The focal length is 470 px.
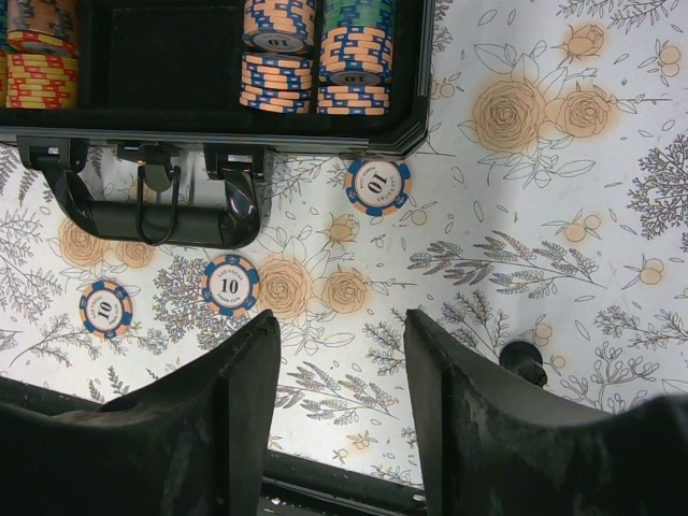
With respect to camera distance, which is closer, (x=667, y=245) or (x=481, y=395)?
(x=481, y=395)

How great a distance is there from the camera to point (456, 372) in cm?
9.2

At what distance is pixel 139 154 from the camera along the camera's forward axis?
10.37 inches

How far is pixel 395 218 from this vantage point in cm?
28.2

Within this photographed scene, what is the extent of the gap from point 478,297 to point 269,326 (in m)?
0.177

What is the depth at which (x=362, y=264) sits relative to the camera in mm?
287

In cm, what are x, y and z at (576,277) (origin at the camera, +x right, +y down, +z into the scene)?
(13.4, 1.1, 26.6)

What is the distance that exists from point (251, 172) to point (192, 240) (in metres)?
0.065

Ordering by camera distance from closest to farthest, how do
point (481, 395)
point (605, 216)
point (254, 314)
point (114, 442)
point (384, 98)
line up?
point (114, 442), point (481, 395), point (384, 98), point (605, 216), point (254, 314)

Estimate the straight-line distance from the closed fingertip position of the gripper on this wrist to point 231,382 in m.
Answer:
0.064

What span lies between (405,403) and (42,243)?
0.274 metres

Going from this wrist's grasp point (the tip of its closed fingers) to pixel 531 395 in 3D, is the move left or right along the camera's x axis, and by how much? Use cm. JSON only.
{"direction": "right", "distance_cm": 3.3}

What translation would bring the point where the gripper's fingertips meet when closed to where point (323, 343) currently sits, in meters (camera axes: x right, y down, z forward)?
(-0.013, 0.034, 0.145)

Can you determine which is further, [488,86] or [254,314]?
[254,314]

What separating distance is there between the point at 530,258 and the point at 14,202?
1.148 feet

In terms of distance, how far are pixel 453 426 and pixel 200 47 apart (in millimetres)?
281

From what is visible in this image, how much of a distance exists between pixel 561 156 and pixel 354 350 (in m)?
0.167

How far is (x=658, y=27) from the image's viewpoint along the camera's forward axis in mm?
251

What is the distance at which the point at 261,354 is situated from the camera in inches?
4.62

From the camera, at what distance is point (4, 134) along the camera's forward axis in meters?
0.270

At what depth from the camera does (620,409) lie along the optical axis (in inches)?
10.45

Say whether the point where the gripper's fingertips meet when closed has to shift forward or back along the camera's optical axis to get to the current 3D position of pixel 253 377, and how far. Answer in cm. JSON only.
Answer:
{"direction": "back", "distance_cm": 4.2}

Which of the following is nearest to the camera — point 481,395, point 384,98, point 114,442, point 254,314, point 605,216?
point 114,442

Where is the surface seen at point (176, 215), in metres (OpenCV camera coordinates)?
(-0.101, -0.026, 0.282)

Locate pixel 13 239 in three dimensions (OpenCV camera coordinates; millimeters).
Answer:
(-237, -13, 330)

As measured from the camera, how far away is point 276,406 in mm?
302

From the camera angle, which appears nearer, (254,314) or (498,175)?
(498,175)
